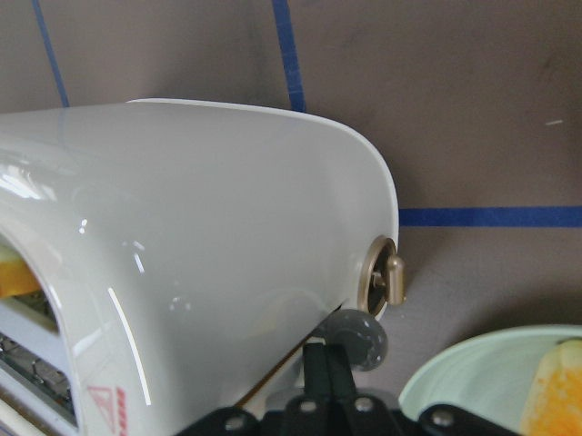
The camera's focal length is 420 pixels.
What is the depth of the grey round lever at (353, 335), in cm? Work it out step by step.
Real span ≈ 2.6 cm
Edges: (327, 317), (385, 357)
Apparent span = √((385 - 327)² + (357 - 317)²) = 70 px
Distance from the camera = focal length × real span / apparent span = 420 × 2.6 / 70 = 15.6 cm
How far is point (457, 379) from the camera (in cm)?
23.1
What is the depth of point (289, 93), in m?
0.242
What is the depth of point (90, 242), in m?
0.108
